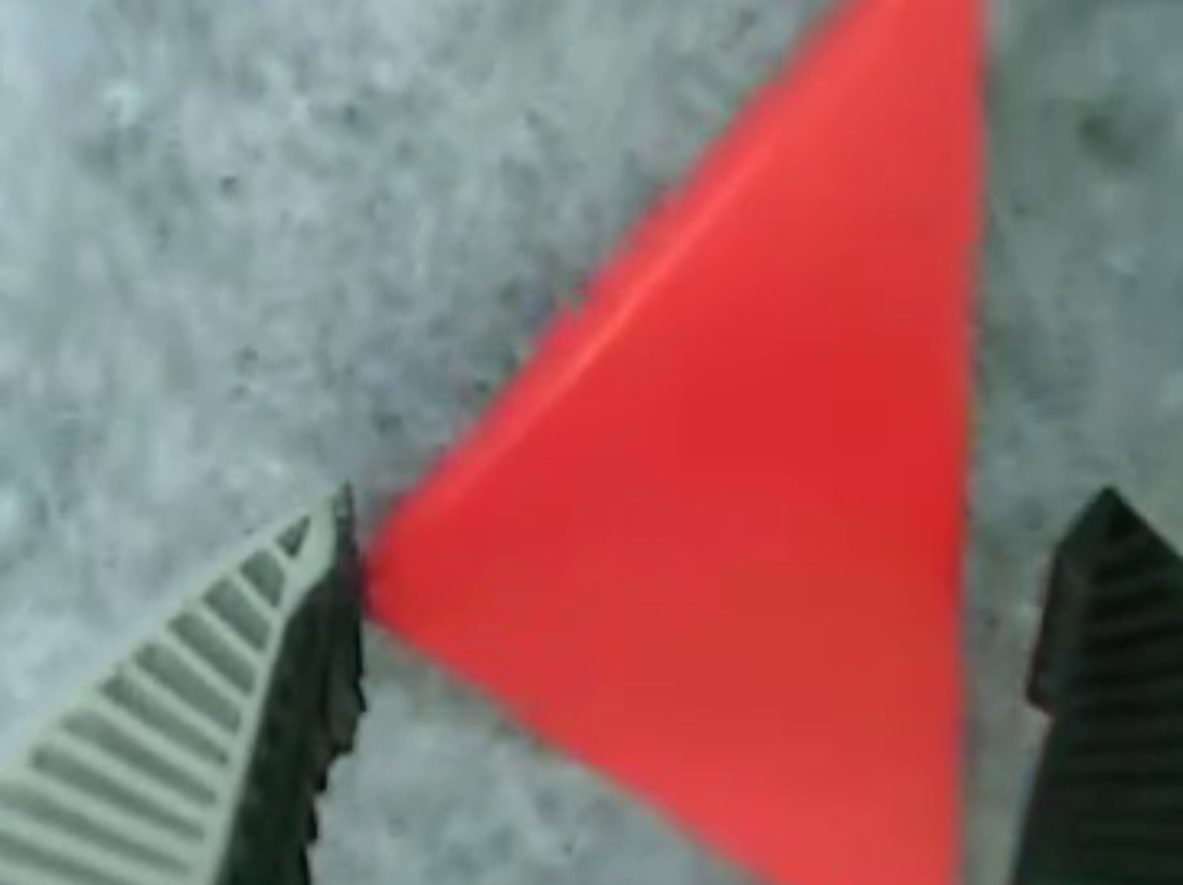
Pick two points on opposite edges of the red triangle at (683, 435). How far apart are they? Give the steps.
True span ~ 3.3 cm
Edges: (476, 429), (962, 444)
Span in pixels = sqrt((962 - 476)**2 + (444 - 429)**2) = 486 px
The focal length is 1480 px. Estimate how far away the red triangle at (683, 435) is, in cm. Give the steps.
Depth = focal length * true span / span in pixels = 1480 * 3.3 / 486 = 10.0 cm
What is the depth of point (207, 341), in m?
0.104
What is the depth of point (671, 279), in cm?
9.7
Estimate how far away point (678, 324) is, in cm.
9.8
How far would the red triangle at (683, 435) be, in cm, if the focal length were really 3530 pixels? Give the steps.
Depth = focal length * true span / span in pixels = 3530 * 3.3 / 486 = 24.0 cm
